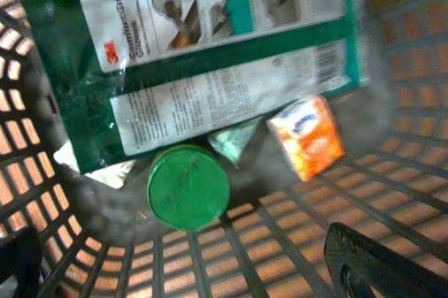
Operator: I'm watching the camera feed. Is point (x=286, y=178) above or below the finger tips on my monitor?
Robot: above
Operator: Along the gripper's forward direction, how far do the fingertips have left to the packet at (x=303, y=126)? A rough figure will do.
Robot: 194 millimetres
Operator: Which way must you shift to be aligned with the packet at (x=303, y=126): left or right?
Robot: right
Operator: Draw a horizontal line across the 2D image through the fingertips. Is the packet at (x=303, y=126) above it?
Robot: yes
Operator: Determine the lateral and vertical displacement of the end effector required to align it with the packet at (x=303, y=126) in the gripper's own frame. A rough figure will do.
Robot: right: 118 millimetres, then down: 42 millimetres
